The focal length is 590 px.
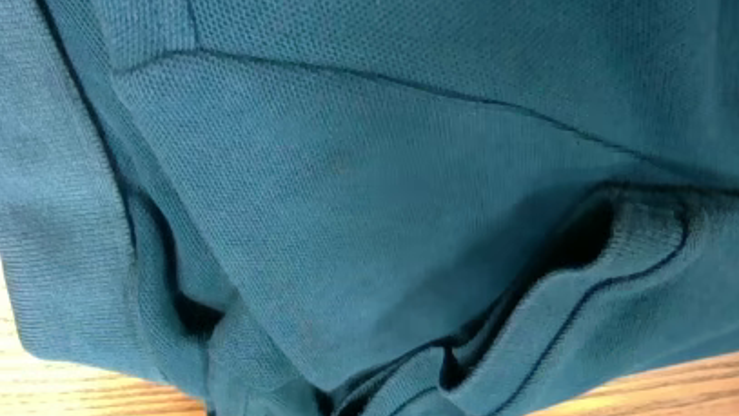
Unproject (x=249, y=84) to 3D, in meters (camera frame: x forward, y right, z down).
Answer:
(0.128, -0.025, -0.026)

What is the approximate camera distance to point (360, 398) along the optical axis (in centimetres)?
19.9

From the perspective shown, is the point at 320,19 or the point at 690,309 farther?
the point at 690,309

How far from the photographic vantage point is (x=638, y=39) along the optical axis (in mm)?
136

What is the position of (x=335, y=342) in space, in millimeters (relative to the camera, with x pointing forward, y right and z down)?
(177, -10, 40)

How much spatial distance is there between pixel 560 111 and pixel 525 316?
0.061m

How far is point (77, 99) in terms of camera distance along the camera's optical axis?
0.146m

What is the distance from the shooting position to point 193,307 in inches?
7.23

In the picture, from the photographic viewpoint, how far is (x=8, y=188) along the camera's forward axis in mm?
158

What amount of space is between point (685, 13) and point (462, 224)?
0.074 m

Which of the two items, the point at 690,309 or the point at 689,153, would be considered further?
the point at 690,309

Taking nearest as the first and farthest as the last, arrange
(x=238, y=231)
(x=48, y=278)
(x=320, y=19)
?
(x=320, y=19)
(x=238, y=231)
(x=48, y=278)

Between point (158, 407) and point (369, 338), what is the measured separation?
101mm

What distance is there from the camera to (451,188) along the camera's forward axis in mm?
150

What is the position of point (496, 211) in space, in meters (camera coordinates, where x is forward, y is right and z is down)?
(0.158, 0.035, 0.001)

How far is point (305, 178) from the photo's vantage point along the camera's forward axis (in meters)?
0.142

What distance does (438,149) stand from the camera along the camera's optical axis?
5.61 inches

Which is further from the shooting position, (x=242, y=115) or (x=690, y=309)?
(x=690, y=309)

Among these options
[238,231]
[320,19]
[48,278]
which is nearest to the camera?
[320,19]

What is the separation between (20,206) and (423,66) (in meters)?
0.110

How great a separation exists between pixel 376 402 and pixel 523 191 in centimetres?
9.2

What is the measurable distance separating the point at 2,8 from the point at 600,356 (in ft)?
0.602

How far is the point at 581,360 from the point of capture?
18.3cm
